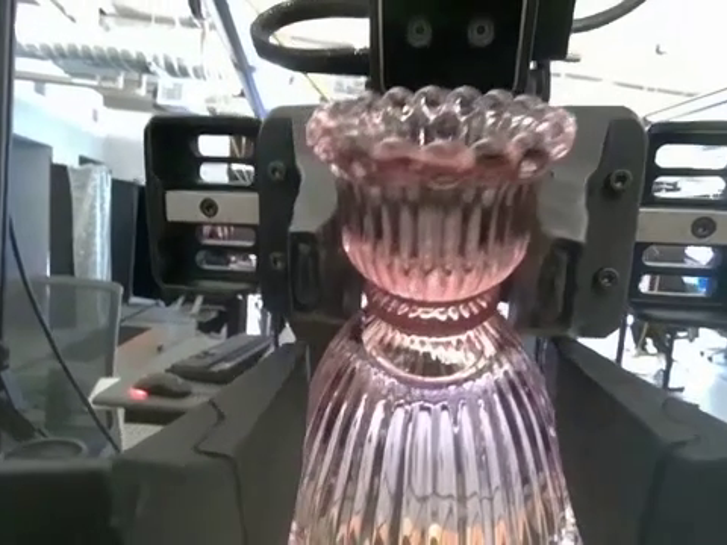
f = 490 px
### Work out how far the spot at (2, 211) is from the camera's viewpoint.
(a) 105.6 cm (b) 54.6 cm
(b) 54.6 cm

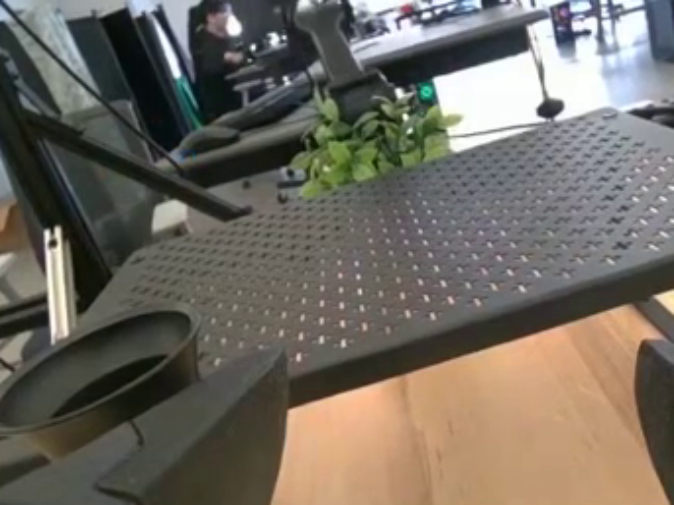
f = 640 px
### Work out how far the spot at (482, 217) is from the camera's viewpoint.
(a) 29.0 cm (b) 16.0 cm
(a) 29.0 cm

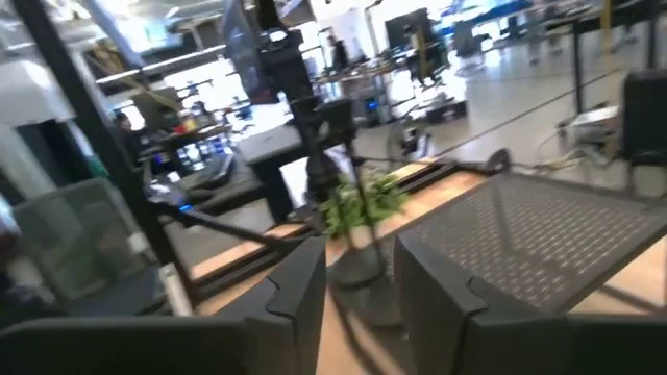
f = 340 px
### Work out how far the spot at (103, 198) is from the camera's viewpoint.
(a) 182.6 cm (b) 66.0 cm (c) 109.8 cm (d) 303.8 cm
(a) 182.6 cm

